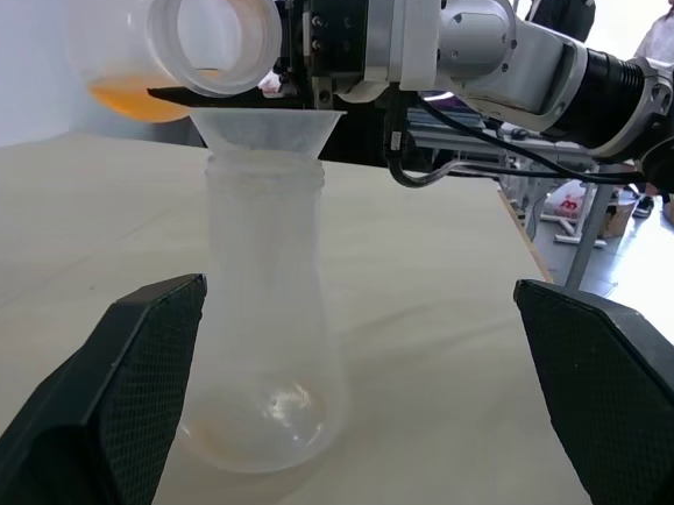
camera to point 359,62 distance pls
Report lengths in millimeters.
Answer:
Somewhere near 197 millimeters.
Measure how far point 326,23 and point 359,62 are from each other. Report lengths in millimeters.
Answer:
That's roughly 20 millimeters.
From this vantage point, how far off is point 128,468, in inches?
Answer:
It's 2.5 inches away.
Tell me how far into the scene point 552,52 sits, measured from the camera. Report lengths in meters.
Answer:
It's roughly 0.257 meters from the lens.
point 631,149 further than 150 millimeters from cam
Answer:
yes
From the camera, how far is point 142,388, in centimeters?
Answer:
That's 6.7 centimeters.
